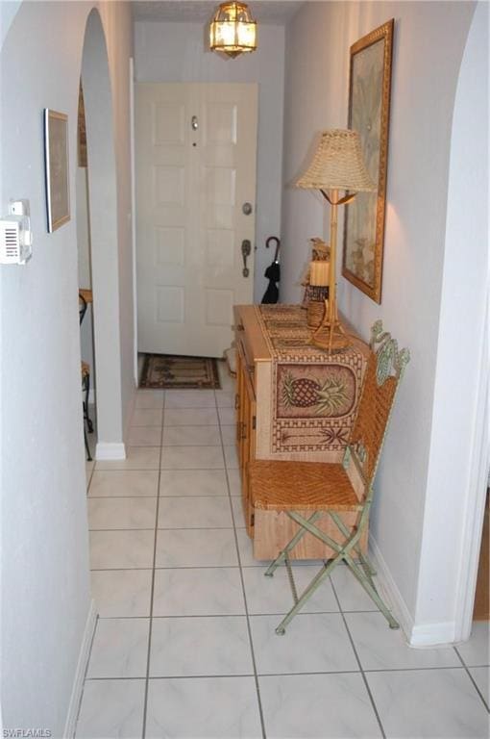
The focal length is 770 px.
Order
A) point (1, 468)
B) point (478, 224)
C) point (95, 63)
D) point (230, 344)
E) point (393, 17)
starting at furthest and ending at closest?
point (230, 344)
point (95, 63)
point (393, 17)
point (478, 224)
point (1, 468)

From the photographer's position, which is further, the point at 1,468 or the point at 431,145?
the point at 431,145

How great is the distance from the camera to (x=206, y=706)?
93.7 inches

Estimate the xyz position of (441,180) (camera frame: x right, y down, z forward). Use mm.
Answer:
(594, -570, 2324)

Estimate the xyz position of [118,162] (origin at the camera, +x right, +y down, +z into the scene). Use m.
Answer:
(-0.68, -1.11, 4.11)

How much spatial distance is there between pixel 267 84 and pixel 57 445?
450cm

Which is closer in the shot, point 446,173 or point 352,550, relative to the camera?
point 446,173

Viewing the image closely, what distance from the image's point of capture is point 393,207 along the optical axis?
2850 millimetres

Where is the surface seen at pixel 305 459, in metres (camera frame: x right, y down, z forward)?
(0.25, 0.37, 3.14)

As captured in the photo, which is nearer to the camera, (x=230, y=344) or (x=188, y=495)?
(x=188, y=495)

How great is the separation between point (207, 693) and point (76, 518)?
2.27 feet

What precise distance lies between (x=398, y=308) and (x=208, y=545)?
133 centimetres

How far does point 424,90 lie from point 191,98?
11.4 feet

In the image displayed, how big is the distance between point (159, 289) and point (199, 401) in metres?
1.27

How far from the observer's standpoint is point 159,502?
3.72 m

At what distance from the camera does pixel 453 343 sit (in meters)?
2.38

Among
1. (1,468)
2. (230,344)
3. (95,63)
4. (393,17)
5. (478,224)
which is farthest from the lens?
(230,344)

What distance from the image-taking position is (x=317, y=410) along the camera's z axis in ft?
10.2

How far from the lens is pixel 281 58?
582 centimetres

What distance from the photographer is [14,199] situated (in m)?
1.59

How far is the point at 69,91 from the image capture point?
7.38 feet

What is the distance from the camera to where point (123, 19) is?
4.39 metres

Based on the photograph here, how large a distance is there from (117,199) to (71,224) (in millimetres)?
1753
